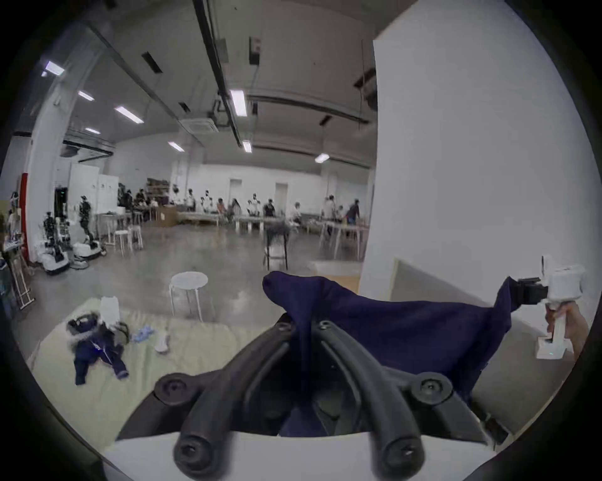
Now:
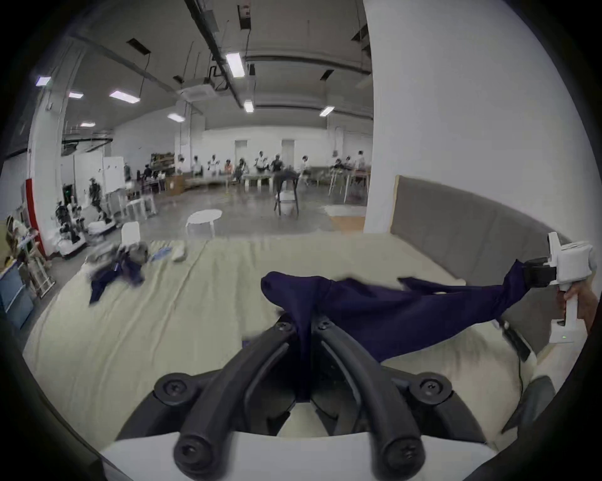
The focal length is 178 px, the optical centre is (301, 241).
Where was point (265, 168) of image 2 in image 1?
[257, 212]
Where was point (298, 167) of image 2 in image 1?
[289, 214]
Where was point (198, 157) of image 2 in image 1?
[193, 190]
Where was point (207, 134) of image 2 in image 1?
[204, 167]
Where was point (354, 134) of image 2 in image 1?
[347, 183]
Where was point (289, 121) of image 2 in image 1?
[285, 166]
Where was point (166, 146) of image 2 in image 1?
[162, 172]
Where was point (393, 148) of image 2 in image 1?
[395, 226]
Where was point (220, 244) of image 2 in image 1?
[206, 336]
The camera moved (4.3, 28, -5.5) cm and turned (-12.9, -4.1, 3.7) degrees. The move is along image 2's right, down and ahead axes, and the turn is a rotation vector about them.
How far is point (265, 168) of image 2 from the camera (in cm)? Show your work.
Same point in image 1: (257, 212)
Lens distortion: small
Without the rotation = (257, 212) rotated by (12.9, 4.1, -3.7) degrees = (265, 172)
Disparity in y = 172 - 168 = 4 px, too small to triangulate
Estimated depth: about 647.8 cm
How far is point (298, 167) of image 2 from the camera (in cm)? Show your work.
Same point in image 1: (289, 214)
Lens distortion: small
Without the rotation = (289, 214) rotated by (12.9, 4.1, -3.7) degrees = (298, 171)
Disparity in y = 171 - 167 = 4 px, too small to triangulate
Estimated depth: about 659.8 cm
